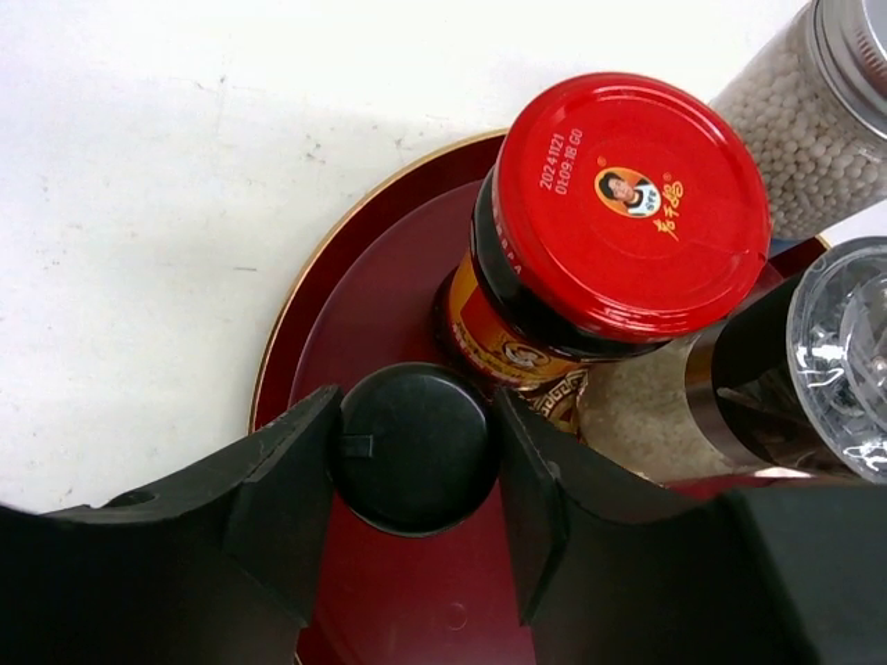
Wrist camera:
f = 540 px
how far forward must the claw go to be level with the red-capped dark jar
1.2cm.
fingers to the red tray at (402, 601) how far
11.4cm.
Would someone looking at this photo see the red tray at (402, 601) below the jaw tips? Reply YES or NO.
YES.
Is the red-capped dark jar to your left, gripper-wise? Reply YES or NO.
NO.
